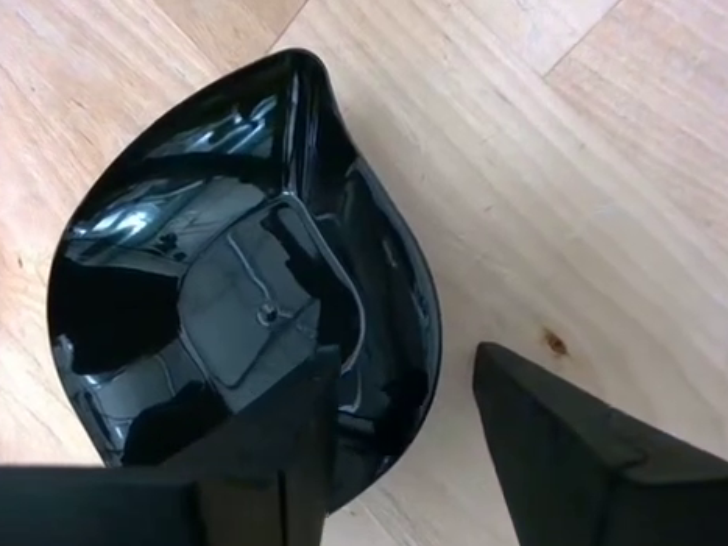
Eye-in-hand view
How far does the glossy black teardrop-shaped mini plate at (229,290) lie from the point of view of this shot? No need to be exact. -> approx. 101 mm
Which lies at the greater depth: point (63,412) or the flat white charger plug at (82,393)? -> can't see any flat white charger plug
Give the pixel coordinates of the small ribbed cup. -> no small ribbed cup visible
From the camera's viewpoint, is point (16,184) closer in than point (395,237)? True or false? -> false
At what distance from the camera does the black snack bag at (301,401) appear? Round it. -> black snack bag not found
